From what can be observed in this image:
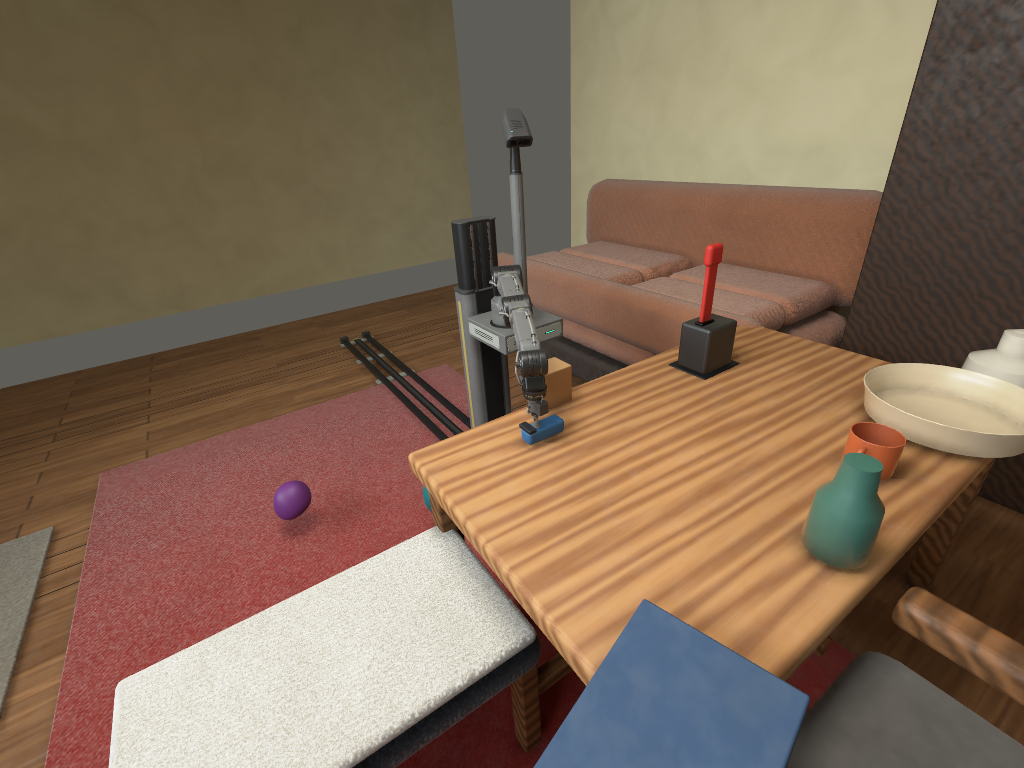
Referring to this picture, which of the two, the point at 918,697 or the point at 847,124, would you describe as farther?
the point at 847,124

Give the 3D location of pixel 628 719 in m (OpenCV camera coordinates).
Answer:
(0.169, 0.487, 0.688)

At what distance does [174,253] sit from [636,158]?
493.7 cm

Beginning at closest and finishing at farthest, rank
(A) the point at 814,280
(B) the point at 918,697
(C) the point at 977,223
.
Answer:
(B) the point at 918,697, (C) the point at 977,223, (A) the point at 814,280

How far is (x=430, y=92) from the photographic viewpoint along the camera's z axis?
6.097 meters

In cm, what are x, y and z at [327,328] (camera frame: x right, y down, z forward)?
(-181.4, -54.6, 466.2)

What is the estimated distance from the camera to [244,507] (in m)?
2.349

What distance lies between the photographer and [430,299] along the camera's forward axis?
209.06 inches

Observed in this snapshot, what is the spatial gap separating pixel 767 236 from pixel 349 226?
5.082 metres

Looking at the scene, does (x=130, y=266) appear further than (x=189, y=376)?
Yes

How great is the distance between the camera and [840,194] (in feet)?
7.938

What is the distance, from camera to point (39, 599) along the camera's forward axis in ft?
6.386

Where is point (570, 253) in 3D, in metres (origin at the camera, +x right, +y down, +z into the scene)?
(0.438, -0.977, 3.548)

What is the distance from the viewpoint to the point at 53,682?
1630 mm

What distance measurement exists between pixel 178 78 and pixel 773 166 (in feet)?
18.190

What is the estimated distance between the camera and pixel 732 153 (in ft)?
10.881

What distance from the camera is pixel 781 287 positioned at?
2482 mm

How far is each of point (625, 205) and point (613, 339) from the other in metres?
1.291

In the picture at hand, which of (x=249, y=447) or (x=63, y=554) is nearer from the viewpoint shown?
(x=63, y=554)

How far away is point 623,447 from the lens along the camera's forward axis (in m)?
1.322

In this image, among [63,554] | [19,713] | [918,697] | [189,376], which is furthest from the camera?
[189,376]

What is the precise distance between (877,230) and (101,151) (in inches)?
250.49

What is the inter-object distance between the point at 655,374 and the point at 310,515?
171.8 cm
